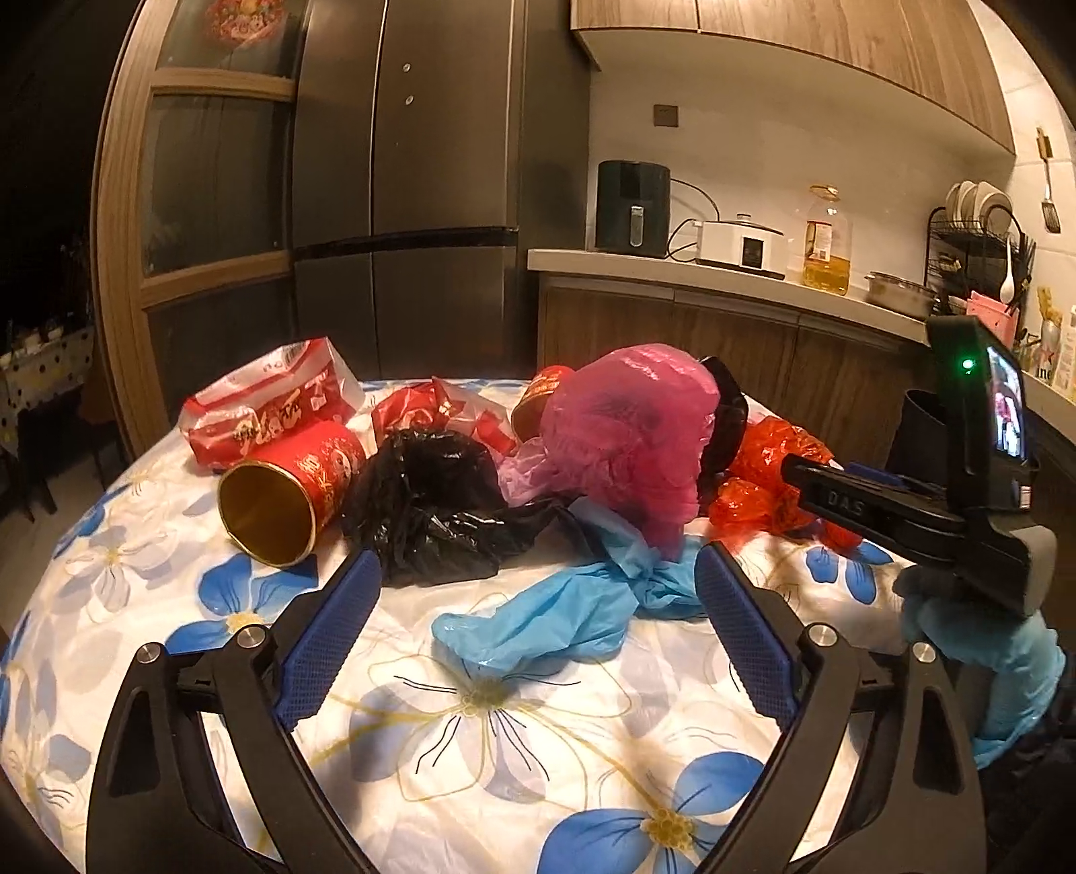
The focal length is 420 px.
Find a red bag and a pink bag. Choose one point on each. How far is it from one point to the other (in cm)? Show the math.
Red bag: at (300, 384), depth: about 29.2 cm
Pink bag: at (625, 426), depth: about 18.7 cm
Gap in the image plane: about 23.1 cm
Depth gap = 29.2 - 18.7 = 10.5 cm
Distance = sqrt(gap in the image plane^2 + depth gap^2) = sqrt(23.1^2 + 10.5^2) = 25.4 cm
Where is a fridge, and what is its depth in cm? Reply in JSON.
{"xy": [442, 120], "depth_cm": 69.6}
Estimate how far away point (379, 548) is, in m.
0.186
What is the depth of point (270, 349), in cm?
110.4
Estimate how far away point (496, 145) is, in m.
0.696
